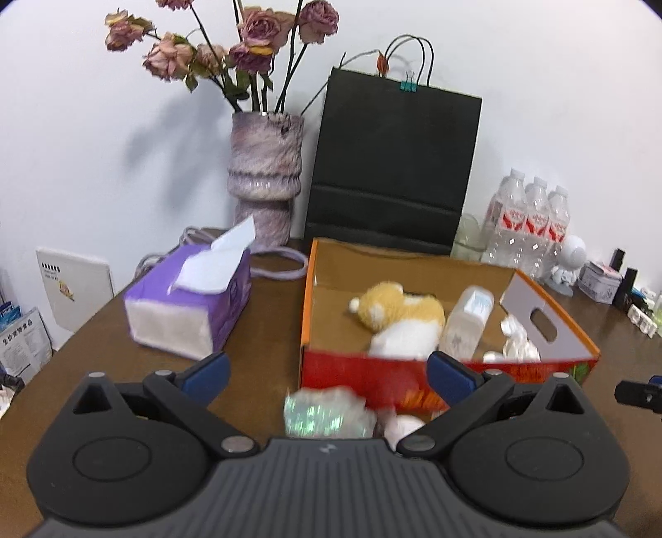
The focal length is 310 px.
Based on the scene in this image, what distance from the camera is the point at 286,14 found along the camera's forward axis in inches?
11.75

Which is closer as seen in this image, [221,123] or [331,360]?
[331,360]

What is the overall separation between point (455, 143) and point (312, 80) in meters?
0.28

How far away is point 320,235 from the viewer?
1.652 ft

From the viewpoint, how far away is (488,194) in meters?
0.56

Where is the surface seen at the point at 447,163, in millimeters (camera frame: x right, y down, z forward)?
(186, -181, 439)

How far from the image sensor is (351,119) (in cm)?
43.1

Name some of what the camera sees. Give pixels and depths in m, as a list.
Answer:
- purple tissue pack [190, 306]: 0.248 m
- shiny green-silver packet [327, 414]: 0.184 m
- yellow-and-white plush toy [397, 315]: 0.315 m
- white bottle [468, 319]: 0.297 m
- black paper bag [389, 166]: 0.456 m
- open orange-red cardboard box [364, 373]: 0.222 m

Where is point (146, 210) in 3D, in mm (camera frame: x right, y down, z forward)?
(-433, -162, 634)

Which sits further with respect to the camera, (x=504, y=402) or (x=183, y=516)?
(x=504, y=402)

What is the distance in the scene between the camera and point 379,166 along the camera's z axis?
0.46 meters

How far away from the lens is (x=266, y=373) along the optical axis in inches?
10.98

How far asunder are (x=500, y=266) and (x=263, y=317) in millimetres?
354

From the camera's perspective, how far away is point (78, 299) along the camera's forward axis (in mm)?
773

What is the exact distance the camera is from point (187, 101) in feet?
1.71

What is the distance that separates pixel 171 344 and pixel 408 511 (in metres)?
0.28

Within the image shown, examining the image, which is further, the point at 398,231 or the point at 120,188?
the point at 120,188

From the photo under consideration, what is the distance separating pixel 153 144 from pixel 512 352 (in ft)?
2.47
